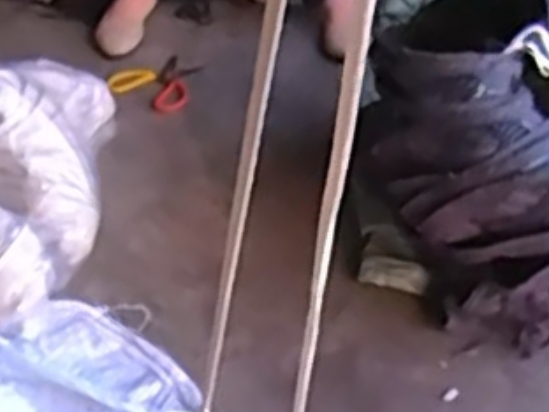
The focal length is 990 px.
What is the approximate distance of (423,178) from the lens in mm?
1212

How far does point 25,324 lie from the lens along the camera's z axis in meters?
1.239

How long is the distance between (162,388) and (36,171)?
333mm

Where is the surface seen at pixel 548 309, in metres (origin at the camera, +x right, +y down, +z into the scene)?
(0.331, 0.125, 1.254)

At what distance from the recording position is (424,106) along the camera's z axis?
1.222 m

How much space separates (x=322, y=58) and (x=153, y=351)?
2.532 ft

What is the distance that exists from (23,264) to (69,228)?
9.2 centimetres

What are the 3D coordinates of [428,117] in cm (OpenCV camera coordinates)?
(18.4, -10.8, 121.9)

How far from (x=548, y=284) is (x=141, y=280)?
52.8 centimetres

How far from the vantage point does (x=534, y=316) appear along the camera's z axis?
1.259 metres

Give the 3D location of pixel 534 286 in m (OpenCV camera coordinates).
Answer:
(0.305, 0.094, 1.216)

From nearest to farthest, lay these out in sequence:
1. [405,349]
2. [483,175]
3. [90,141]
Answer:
[483,175]
[405,349]
[90,141]

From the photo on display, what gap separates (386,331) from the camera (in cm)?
131.8

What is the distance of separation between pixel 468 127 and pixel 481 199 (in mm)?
85

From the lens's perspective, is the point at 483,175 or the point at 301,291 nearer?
the point at 483,175

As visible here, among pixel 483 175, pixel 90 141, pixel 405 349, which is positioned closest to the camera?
pixel 483 175

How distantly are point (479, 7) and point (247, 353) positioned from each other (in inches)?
20.90

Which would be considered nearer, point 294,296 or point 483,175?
point 483,175

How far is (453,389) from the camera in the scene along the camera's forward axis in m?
1.257

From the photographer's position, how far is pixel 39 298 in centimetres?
122.9

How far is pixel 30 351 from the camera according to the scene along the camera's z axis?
4.016 ft

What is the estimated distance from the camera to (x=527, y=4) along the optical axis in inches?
50.08
